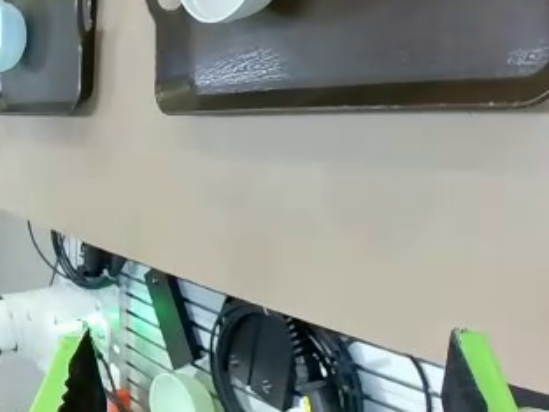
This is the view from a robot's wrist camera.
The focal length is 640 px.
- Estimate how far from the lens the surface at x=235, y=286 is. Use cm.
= 54.8
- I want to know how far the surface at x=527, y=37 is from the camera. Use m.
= 0.333
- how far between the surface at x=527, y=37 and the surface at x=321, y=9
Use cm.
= 16.3
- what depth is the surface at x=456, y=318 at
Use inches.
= 15.2
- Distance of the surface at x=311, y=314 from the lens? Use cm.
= 48.1
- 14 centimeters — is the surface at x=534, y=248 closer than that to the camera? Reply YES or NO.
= NO
